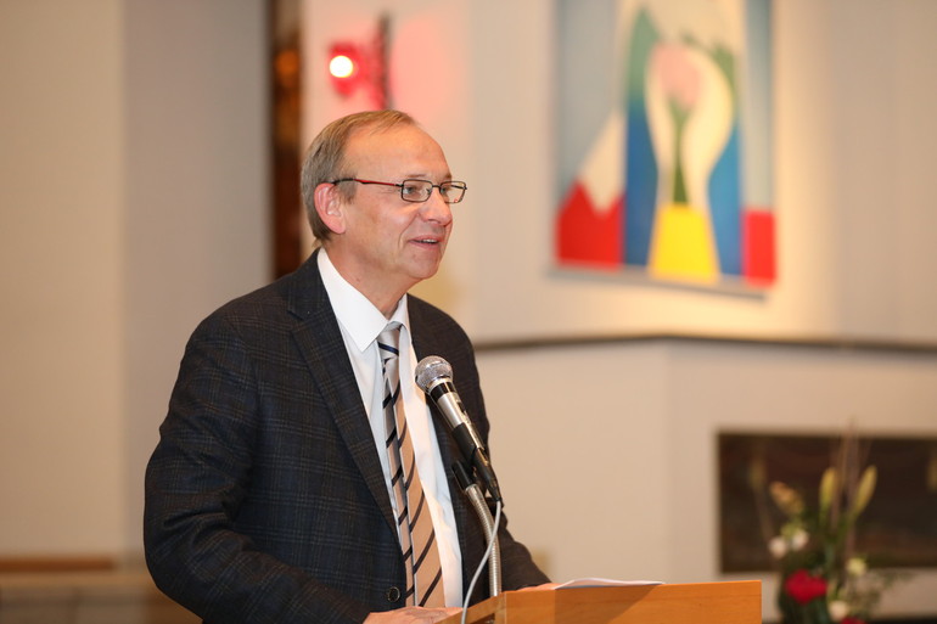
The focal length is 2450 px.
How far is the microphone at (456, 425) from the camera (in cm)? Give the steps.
Edges: (429, 355), (491, 501)
Real size parallel to the image plane ≈ 27.3 cm
Size in pixels = √((491 − 429)² + (501 − 355)²) = 159 px
Distance from the camera = focal length × real size / size in pixels = 2450 × 27.3 / 159 = 420.7 cm
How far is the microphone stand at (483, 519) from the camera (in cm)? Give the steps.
Edges: (458, 460), (498, 595)
Real size parallel to the image plane ≈ 23.7 cm
Size in pixels = √((498 − 458)² + (595 − 460)²) = 141 px
Distance from the camera = focal length × real size / size in pixels = 2450 × 23.7 / 141 = 411.8 cm
